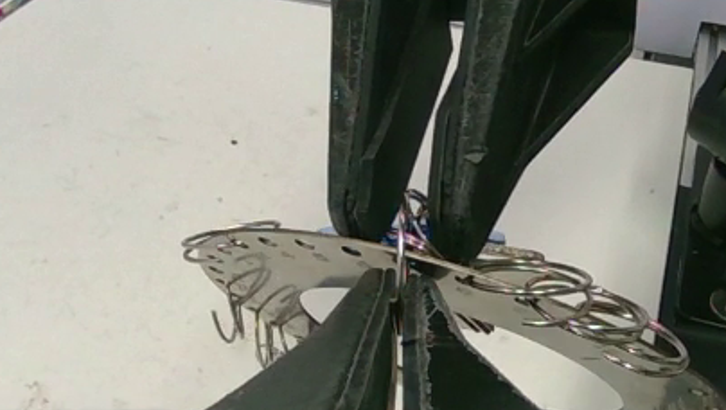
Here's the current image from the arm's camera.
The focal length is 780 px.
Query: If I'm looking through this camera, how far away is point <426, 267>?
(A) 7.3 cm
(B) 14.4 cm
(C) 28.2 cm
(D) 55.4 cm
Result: (B)
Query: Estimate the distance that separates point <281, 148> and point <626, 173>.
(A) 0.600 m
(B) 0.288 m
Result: (B)
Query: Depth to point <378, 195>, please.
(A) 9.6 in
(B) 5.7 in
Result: (B)
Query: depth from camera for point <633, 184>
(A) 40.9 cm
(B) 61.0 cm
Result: (B)
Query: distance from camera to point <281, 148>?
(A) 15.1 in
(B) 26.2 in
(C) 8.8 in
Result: (B)
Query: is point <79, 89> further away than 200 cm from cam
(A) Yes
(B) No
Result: (B)
